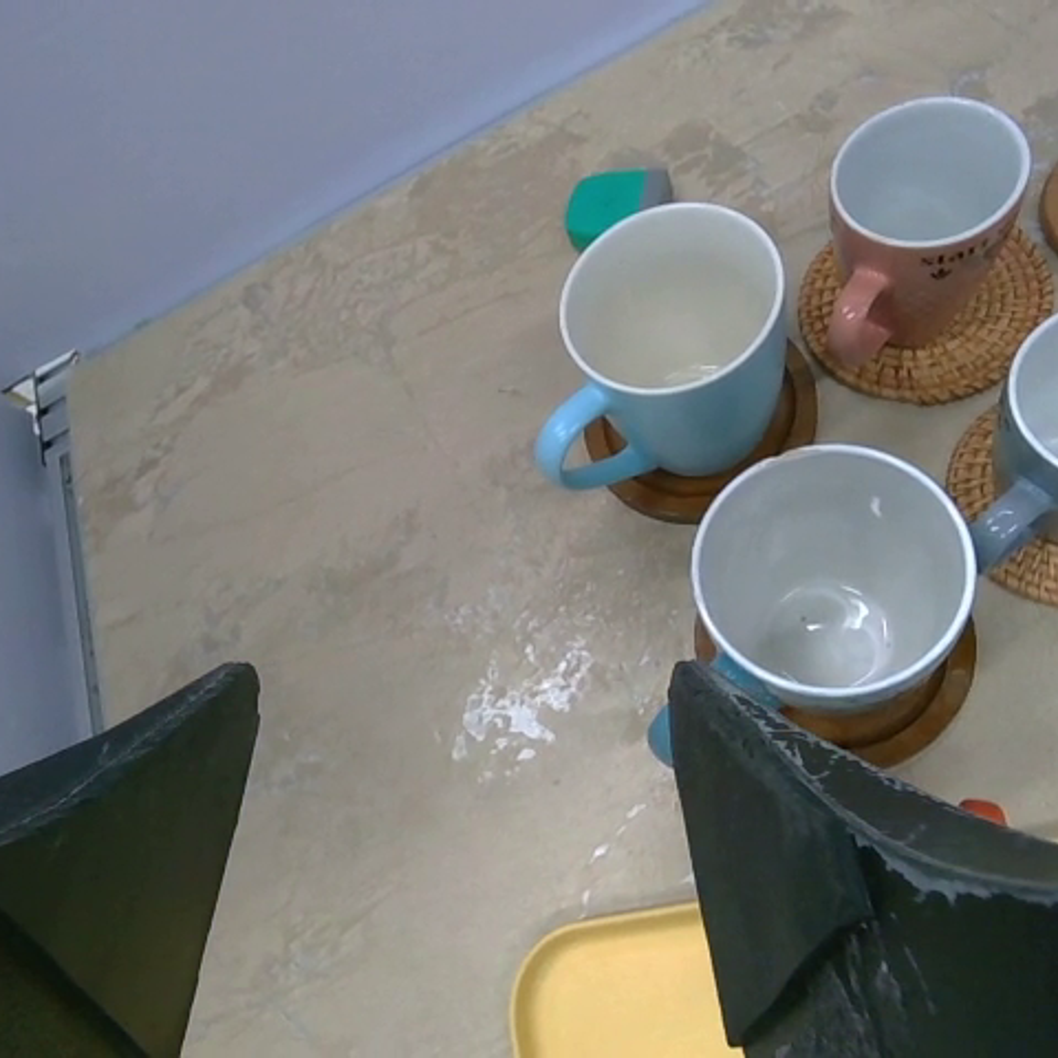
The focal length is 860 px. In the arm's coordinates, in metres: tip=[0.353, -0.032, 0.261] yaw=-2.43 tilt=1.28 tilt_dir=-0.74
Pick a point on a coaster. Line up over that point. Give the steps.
Coaster: at (966, 362)
Spot straight below the gripper: (684, 821)
Gap right in the image ~ 0.142 m
Gap up in the image ~ 0.188 m
Image right, in the arm's axes = (cos(yaw), sin(yaw)) = (cos(-2.43), sin(-2.43)) = (-0.757, -0.653)
Image up, in the arm's axes = (-sin(yaw), cos(yaw)) = (0.653, -0.757)
Move = gap right * image right + gap up * image up = 0.142 * (-0.757, -0.653) + 0.188 * (0.653, -0.757) = (0.015, -0.235) m
Goal = tip + move = (0.353, -0.032) + (0.015, -0.235) = (0.368, -0.267) m
Distance to move = sqrt(0.015**2 + (-0.235)**2) = 0.235 m
Lined up before moving (within 0.02 m)? 0.235 >= 0.02, so no
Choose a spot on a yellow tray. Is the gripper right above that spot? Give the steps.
Yellow tray: at (618, 986)
Spot straight below the gripper: (684, 821)
Gap right in the image ~ -0.032 m
Gap up in the image ~ -0.061 m
Image right, in the arm's axes = (cos(yaw), sin(yaw)) = (cos(-2.43), sin(-2.43)) = (-0.757, -0.653)
Image up, in the arm's axes = (-sin(yaw), cos(yaw)) = (0.653, -0.757)
Move = gap right * image right + gap up * image up = -0.032 * (-0.757, -0.653) + (-0.061) * (0.653, -0.757) = (-0.016, 0.067) m
Goal = tip + move = (0.353, -0.032) + (-0.016, 0.067) = (0.337, 0.035) m
Distance to move = sqrt((-0.016)**2 + 0.067**2) = 0.069 m
Lined up (within 0.02 m)? 0.069 >= 0.02, so no
